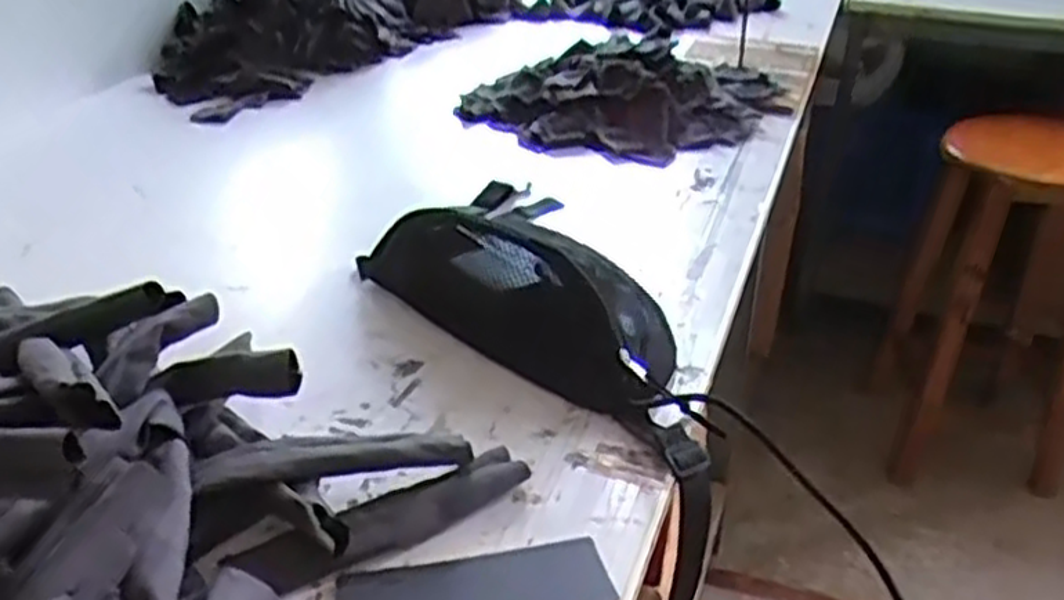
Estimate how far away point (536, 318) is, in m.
0.701
